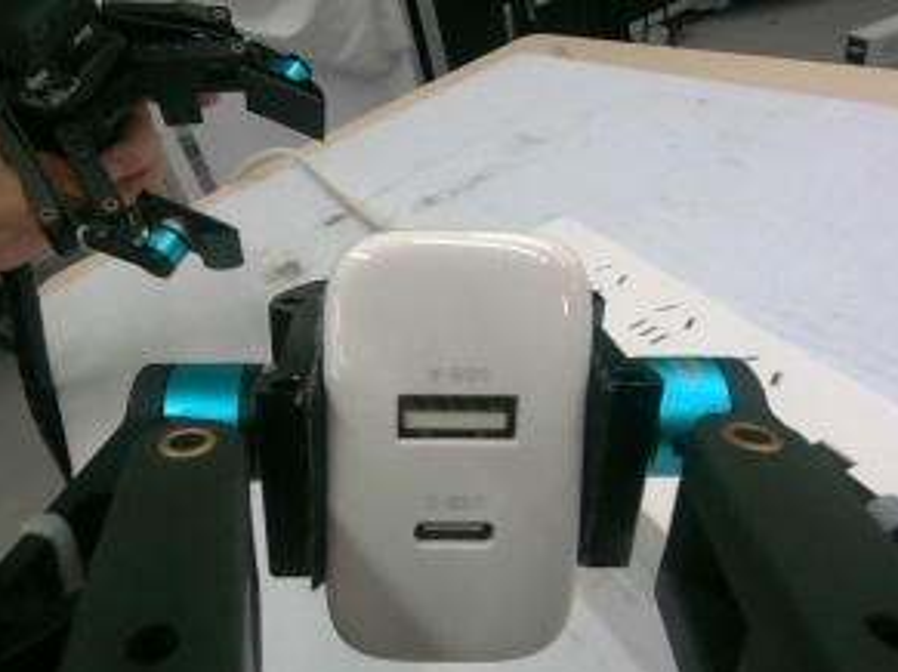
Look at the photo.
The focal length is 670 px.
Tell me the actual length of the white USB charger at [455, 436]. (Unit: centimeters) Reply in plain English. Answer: close to 5.9 cm
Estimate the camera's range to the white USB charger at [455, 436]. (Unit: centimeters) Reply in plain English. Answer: That's 9.0 cm.
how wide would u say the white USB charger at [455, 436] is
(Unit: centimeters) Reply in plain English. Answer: It measures about 3.5 cm.
